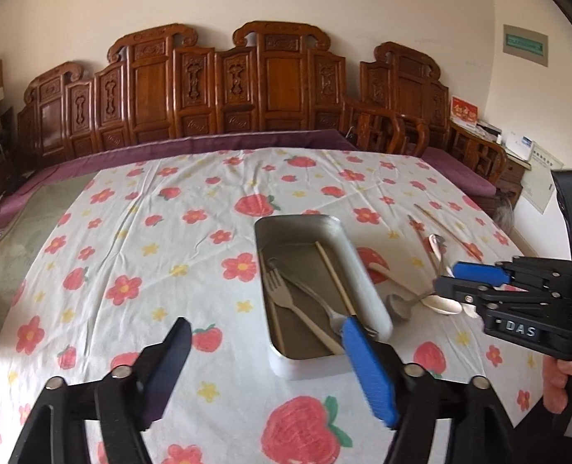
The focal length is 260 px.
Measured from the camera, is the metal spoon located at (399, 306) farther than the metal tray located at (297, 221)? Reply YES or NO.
NO.
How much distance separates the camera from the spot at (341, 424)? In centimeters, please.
18.7
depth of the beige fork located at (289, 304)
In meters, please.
0.294
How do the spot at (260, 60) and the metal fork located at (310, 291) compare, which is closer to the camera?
metal fork located at (310, 291)
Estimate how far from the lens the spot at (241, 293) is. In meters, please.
0.308
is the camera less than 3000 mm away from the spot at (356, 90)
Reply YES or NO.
YES.
